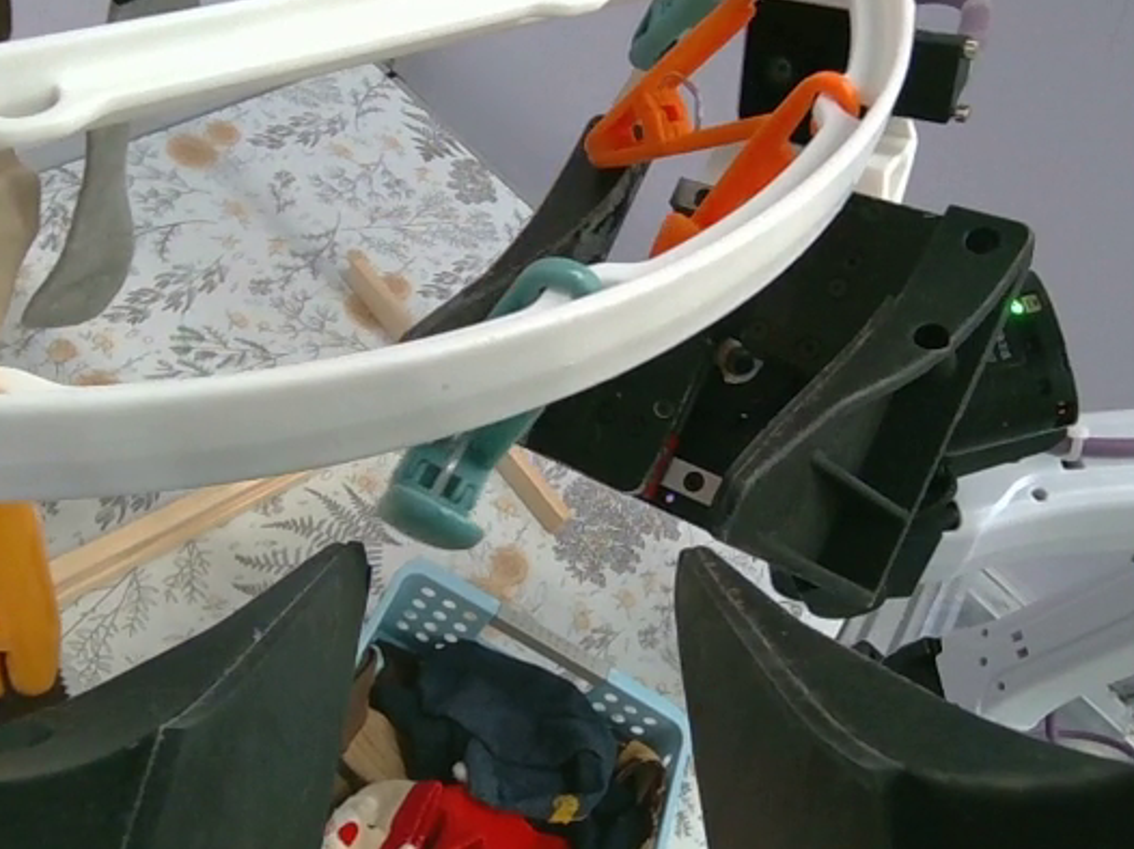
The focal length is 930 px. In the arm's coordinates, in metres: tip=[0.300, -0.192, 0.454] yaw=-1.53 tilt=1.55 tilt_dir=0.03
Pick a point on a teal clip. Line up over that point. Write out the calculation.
Teal clip: pixel (466, 464)
Where the gripper would land: below the picture
Gap right in the picture ≈ -0.010 m
Gap up in the picture ≈ 0.014 m
Picture right, in the arm's axes = (cos(yaw), sin(yaw)) = (cos(-1.53), sin(-1.53)) = (0.041, -0.999)
Picture up, in the arm's axes = (-sin(yaw), cos(yaw)) = (0.999, 0.041)
Move = gap right × picture right + gap up × picture up = -0.010 × (0.041, -0.999) + 0.014 × (0.999, 0.041) = (0.014, 0.011) m
Goal = tip + move = (0.300, -0.192) + (0.014, 0.011) = (0.314, -0.181) m
Distance to move = √(0.014² + 0.011²) = 0.018 m
Lined up before the move (within 0.02 m)? 0.018 < 0.02, so yes
